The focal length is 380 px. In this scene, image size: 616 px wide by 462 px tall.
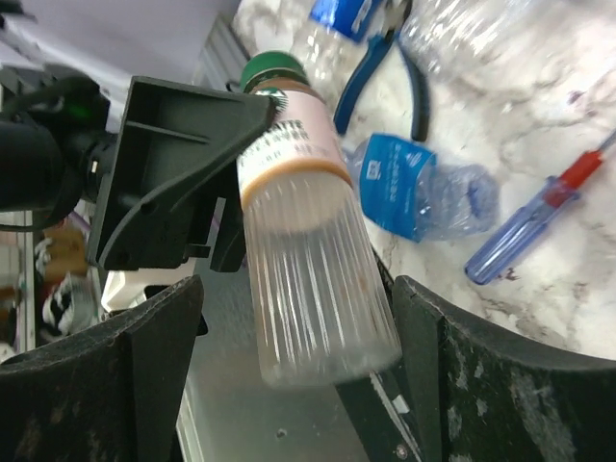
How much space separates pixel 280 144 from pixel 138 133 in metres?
0.082

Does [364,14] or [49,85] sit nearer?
[49,85]

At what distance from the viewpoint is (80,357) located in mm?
74

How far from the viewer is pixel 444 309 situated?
0.103m

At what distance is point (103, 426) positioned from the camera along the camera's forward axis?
7.9 centimetres

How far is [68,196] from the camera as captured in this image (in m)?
0.252

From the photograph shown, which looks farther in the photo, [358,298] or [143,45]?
[143,45]

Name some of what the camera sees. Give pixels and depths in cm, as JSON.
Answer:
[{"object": "crushed blue-label bottle", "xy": [423, 197], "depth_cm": 30.5}]

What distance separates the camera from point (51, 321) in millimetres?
2017

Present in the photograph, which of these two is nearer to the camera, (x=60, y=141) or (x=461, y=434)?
(x=461, y=434)

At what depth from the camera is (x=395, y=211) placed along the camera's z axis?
340mm

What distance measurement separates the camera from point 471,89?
12.65 inches

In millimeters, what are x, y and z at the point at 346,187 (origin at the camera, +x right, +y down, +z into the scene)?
(15, -20, 161)

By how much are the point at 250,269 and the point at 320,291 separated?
0.033m

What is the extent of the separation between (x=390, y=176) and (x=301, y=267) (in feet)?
0.710

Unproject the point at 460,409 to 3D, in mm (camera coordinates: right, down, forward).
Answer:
(33, 39, 82)

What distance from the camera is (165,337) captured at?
111 mm

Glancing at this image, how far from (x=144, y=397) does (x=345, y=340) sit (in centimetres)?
6.3
